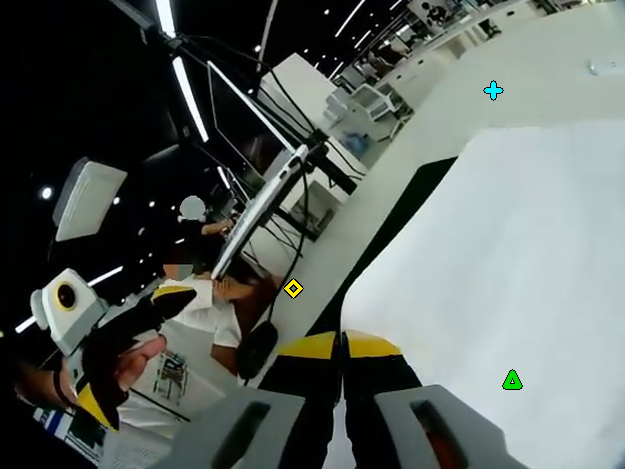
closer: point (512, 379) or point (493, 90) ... point (512, 379)
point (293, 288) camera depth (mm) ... 375
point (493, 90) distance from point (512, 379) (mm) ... 395
